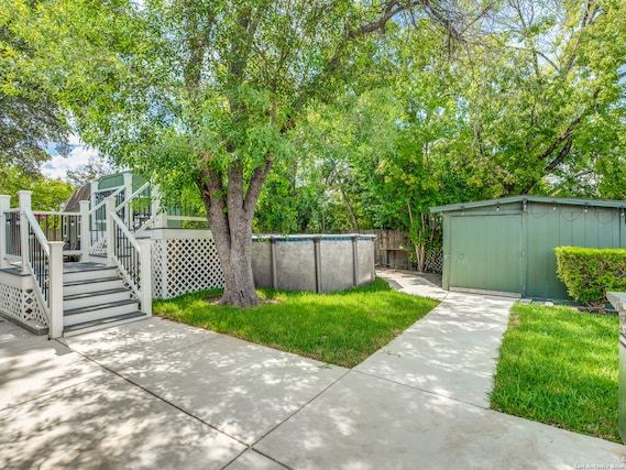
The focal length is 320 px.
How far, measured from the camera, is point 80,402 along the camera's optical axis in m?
2.60

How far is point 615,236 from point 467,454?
23.5ft

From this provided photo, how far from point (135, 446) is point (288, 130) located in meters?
4.20

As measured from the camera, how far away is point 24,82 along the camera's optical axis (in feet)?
15.1

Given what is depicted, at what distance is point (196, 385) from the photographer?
2.88m

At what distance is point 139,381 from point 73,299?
268 centimetres

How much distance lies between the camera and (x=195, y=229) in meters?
6.94

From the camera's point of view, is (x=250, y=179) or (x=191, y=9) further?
(x=250, y=179)

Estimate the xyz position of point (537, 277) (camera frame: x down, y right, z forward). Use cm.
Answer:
(88, 463, 656)

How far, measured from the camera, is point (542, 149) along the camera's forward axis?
9531 millimetres

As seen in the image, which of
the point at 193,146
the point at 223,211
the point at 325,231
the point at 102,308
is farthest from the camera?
the point at 325,231

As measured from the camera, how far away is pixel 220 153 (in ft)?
14.2

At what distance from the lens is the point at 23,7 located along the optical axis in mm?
4241

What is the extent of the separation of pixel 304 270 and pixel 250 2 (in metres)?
4.93

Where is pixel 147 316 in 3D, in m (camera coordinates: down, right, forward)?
(1.31, -2.66, 5.18)

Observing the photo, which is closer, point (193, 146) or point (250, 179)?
point (193, 146)

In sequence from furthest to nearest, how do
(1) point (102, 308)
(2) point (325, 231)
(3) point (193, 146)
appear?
(2) point (325, 231) > (1) point (102, 308) > (3) point (193, 146)

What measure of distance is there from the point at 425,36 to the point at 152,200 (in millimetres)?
6111

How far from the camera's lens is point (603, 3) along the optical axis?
821 cm

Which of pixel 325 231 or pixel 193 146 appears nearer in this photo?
pixel 193 146

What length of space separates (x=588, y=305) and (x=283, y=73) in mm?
6581

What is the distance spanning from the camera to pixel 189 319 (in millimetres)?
4959

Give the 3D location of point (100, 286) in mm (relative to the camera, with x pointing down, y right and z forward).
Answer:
(845, -3472, 5266)
